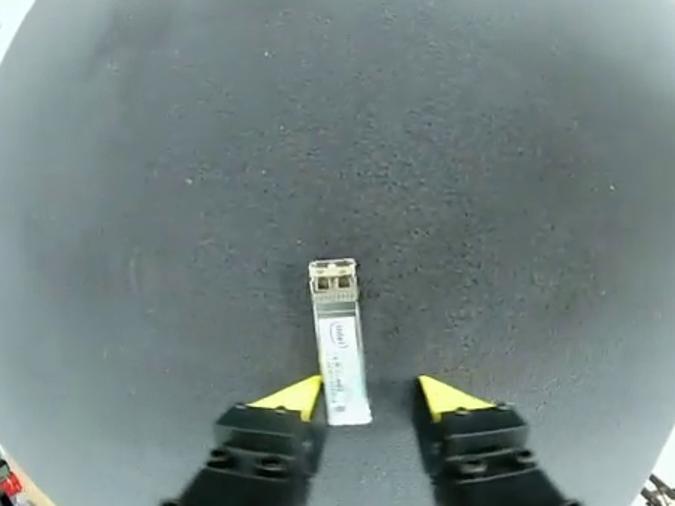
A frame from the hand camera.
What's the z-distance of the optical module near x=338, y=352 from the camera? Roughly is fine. 9 cm
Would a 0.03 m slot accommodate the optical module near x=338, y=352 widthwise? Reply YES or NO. YES
